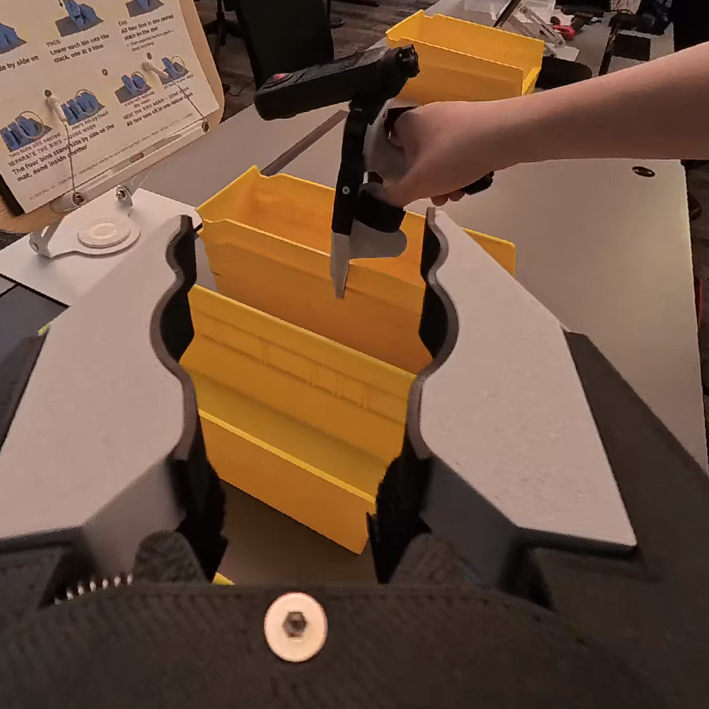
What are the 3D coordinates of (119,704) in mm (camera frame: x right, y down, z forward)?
(-21, 29, 50)

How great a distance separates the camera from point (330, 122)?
0.911m

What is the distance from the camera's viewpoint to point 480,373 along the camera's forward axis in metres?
0.087

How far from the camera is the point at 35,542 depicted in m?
0.064

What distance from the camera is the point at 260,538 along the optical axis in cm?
41.3

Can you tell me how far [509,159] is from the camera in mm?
352

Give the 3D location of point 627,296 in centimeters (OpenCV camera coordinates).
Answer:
(32.1, -8.0, 64.8)

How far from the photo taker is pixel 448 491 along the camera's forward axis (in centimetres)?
7.4

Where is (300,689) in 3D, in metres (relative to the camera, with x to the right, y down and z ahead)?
(-0.005, 0.028, 0.052)

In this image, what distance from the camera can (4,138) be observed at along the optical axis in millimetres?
389

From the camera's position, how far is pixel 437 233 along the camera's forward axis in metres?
0.119

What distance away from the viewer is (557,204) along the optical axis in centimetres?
77.7
